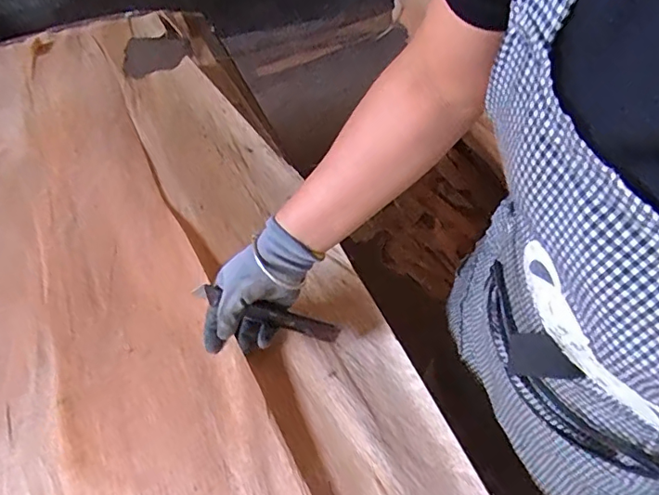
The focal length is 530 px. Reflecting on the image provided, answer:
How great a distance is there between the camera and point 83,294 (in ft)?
2.046

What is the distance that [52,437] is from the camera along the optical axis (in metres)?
0.513

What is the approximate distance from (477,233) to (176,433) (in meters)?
1.324

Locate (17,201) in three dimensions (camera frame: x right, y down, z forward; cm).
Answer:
(-43.9, -6.4, 73.5)

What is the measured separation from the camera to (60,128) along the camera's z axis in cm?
86.2

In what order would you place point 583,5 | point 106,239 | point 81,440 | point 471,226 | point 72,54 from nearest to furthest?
point 583,5, point 81,440, point 106,239, point 72,54, point 471,226

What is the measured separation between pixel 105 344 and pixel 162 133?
0.378m

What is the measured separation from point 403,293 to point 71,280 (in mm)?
1177

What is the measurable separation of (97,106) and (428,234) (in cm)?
106.8

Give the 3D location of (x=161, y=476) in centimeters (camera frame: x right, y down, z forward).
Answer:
(-15.3, 21.0, 48.3)

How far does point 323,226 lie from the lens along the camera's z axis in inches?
19.18

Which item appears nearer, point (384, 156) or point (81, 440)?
point (384, 156)

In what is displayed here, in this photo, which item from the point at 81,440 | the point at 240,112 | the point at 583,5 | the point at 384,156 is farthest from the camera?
the point at 240,112

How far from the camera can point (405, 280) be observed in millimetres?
1673

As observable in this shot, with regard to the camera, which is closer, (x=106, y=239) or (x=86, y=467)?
(x=86, y=467)

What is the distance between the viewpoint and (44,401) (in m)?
0.539

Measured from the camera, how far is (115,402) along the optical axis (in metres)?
0.539

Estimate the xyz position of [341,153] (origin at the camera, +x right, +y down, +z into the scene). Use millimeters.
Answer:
(10, -82, 466)

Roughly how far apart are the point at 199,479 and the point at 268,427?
76 millimetres

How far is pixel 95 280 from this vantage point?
0.637 m

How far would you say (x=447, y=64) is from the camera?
372 mm

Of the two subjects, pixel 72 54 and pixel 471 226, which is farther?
pixel 471 226

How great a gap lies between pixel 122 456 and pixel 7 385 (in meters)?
0.164
